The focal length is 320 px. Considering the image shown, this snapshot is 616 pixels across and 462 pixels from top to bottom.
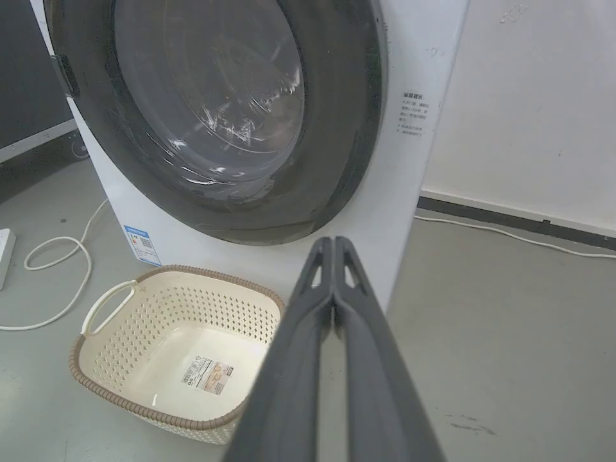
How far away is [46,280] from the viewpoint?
2.611ft

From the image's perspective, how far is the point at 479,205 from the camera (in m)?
0.934

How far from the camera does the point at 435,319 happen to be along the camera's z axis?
0.705 meters

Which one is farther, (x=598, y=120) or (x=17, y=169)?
(x=17, y=169)

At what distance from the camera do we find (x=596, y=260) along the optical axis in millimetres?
835

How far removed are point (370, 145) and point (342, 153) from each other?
0.035 meters

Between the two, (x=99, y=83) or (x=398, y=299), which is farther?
(x=398, y=299)

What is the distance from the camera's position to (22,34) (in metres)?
0.940

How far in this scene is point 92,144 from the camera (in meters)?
0.597

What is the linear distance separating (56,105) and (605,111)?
5.414ft

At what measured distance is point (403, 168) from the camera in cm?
39.0

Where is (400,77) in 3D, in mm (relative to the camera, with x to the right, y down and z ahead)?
(99, -166, 332)

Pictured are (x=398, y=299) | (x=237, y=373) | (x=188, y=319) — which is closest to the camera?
(x=237, y=373)

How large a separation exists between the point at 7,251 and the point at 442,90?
43.68 inches

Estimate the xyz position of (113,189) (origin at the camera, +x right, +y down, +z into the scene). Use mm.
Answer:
(-398, -85, 657)

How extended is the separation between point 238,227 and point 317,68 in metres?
0.274

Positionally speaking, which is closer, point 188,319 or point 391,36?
point 391,36

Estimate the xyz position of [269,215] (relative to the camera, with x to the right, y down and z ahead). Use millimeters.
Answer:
(-57, -23, 469)

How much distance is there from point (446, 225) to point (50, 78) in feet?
4.567

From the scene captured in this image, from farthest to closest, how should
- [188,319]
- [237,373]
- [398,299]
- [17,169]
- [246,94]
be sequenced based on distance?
[17,169], [398,299], [188,319], [237,373], [246,94]

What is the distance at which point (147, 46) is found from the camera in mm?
463

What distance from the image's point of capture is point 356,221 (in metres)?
0.468

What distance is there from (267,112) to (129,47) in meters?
0.225
